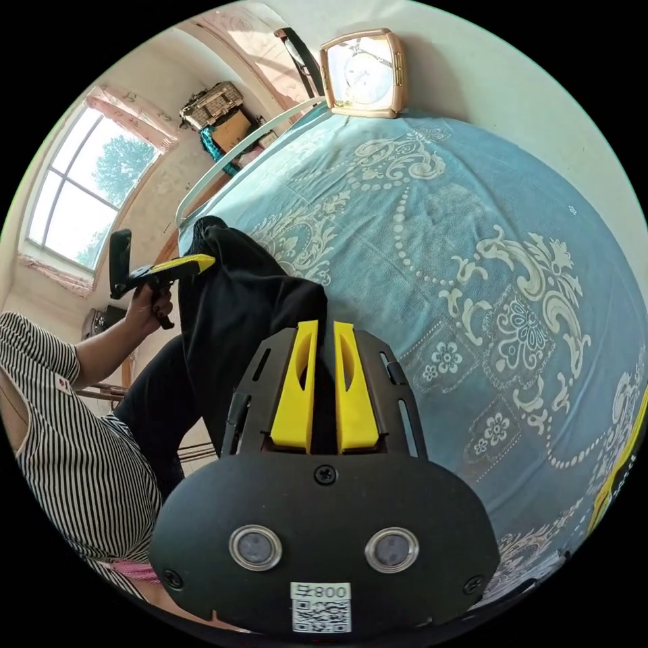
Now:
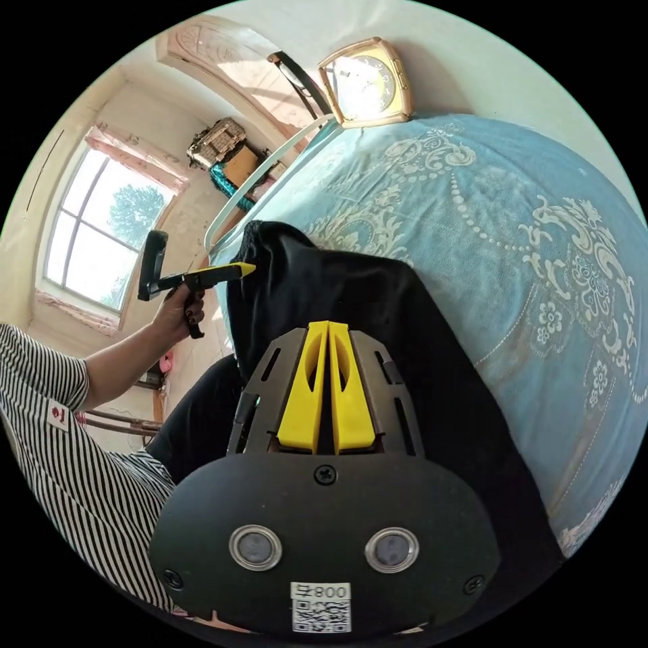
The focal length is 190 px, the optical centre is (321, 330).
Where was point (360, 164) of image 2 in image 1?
[326, 160]
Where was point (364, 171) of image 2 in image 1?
[327, 168]
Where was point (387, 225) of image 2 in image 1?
[323, 234]
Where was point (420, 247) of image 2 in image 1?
[343, 263]
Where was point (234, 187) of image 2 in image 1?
[220, 153]
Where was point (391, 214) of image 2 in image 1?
[330, 223]
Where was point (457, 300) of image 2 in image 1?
[357, 321]
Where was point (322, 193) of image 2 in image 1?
[283, 186]
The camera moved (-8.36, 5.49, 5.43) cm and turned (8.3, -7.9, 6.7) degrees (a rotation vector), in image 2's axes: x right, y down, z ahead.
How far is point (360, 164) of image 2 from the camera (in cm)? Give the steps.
Match in image 1: (326, 160)
Lens distortion: too large to triangulate
Depth ~ 39.8 cm
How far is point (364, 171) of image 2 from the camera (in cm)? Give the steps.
Match in image 1: (327, 168)
Lens distortion: too large to triangulate
Depth ~ 37.9 cm
